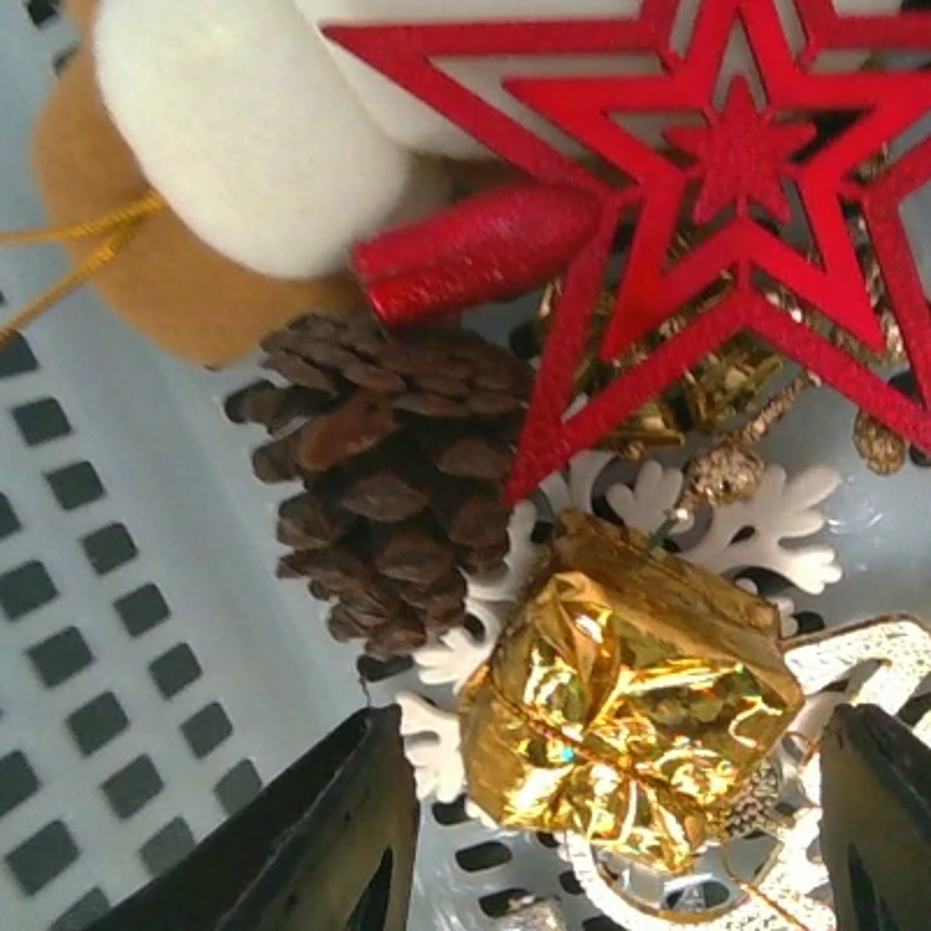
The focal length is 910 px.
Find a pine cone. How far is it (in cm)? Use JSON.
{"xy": [393, 428], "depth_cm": 10.6}
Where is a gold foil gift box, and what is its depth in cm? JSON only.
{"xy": [630, 702], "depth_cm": 10.4}
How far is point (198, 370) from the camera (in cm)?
14.4
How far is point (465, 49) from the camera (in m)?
0.103
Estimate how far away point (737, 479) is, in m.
0.108
